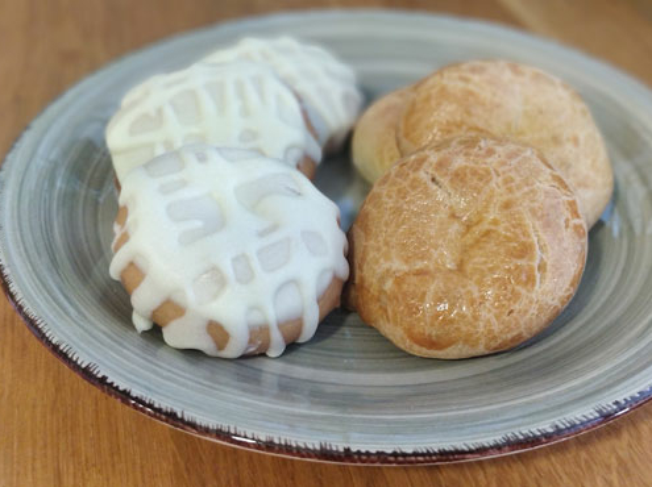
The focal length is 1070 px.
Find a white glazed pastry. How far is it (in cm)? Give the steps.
Pixel: (227, 249)
Endpoints: (121, 212), (340, 288)
Apparent size = √((340 − 121)² + (288 − 212)²) = 232 px
Physical size ≈ 7.2 cm
Depth = focal length × physical size / apparent size = 1070 × 7.2 / 232 = 33.2 cm
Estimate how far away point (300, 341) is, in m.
0.34
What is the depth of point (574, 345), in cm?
34.2
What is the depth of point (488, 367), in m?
0.34
